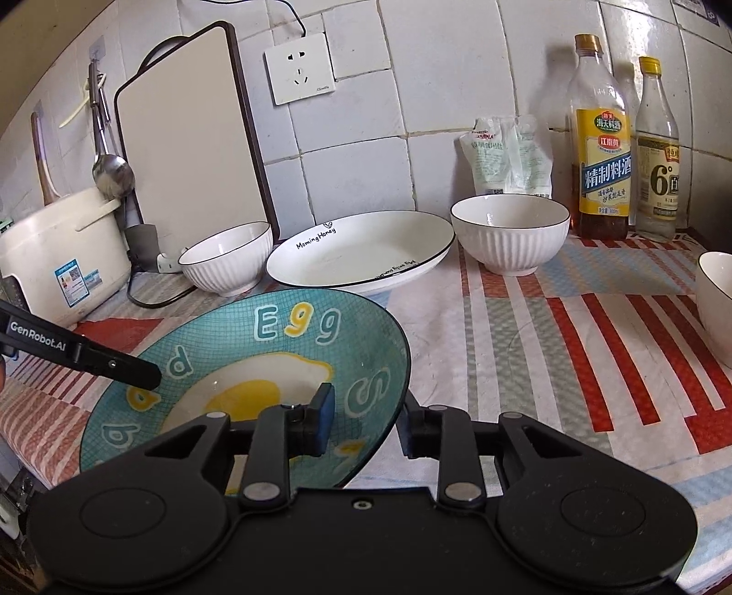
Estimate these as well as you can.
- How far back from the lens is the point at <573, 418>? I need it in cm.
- Maybe 15.8 centimetres.
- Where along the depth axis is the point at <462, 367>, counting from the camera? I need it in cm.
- Maybe 21.4 centimetres.
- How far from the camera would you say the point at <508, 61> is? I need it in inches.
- About 12.0 inches.
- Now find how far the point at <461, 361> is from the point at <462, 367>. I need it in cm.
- Close to 0.6 centimetres.
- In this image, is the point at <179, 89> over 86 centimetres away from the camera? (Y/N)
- N
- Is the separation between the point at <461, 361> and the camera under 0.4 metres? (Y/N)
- Y
